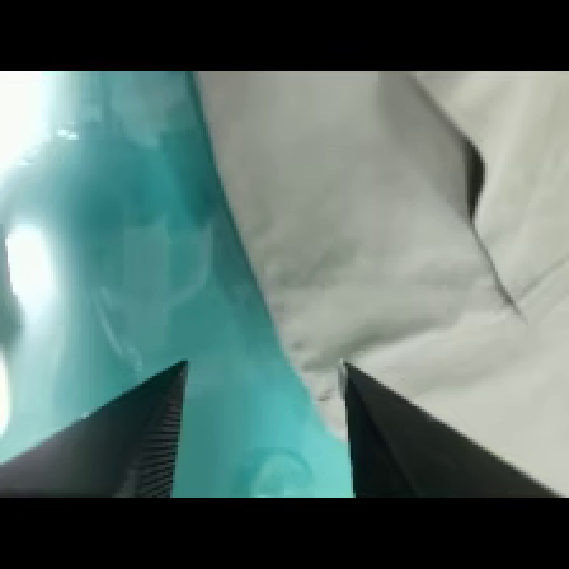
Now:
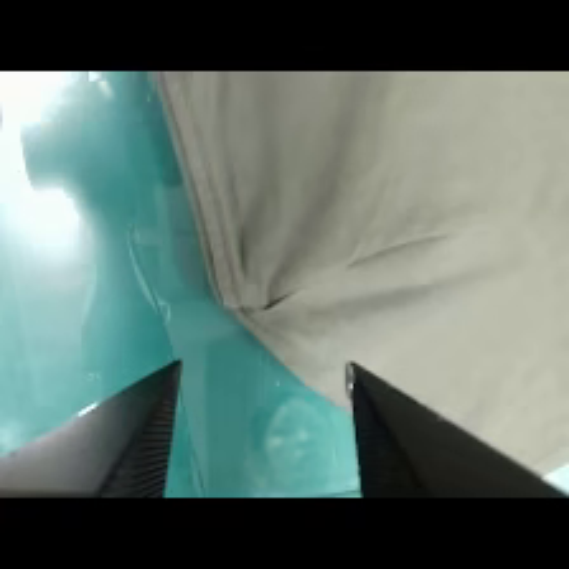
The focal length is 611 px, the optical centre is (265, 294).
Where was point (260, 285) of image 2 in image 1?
moved
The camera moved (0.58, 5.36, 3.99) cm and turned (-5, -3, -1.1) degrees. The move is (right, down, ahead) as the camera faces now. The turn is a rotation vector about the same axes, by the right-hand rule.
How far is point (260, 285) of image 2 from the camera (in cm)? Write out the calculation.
In image 1: it moved, so can't triangulate
Estimated depth ~ 25.1 cm
